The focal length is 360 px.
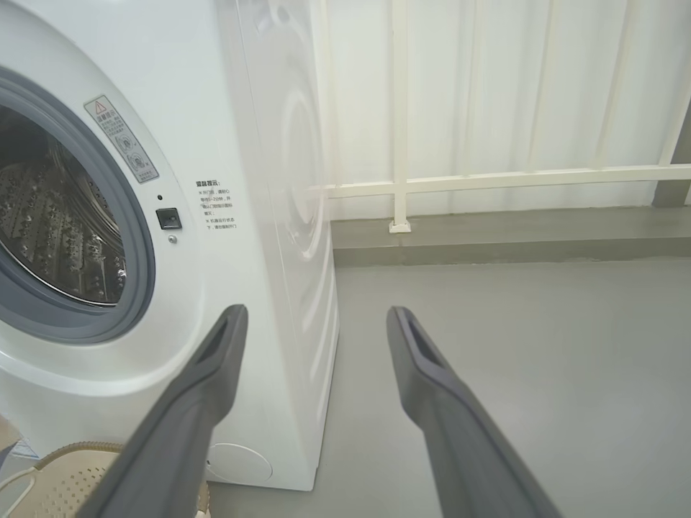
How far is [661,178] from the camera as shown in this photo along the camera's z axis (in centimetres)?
114.8

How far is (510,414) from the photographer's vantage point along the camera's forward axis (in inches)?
25.42

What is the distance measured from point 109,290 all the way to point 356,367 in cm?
51.5

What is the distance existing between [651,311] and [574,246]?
0.916 feet

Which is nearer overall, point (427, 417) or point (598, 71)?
point (427, 417)

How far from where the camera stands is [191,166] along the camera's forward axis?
0.962 feet

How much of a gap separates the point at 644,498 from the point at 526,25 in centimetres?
112.0

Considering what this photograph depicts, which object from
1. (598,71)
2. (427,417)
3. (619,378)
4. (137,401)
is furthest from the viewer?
(598,71)

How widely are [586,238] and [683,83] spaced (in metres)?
0.493

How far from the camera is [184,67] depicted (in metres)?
0.262

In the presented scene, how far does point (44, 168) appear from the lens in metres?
0.486

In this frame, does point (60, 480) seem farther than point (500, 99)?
No

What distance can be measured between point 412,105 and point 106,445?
45.52 inches

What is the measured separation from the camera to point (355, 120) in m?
1.169

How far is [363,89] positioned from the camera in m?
1.131

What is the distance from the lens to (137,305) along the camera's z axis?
0.385 meters

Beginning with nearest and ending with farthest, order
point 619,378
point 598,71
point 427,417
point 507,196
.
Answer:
point 427,417 → point 619,378 → point 598,71 → point 507,196

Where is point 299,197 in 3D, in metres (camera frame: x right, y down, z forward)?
(-0.062, -0.083, 0.481)

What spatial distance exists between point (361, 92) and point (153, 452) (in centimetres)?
121.1

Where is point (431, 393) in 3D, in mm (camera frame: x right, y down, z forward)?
(19, 29, 76)

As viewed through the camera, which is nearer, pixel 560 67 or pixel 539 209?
pixel 560 67

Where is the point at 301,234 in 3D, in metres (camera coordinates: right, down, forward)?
(-0.061, -0.034, 0.484)

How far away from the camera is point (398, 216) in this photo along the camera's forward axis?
1256 mm
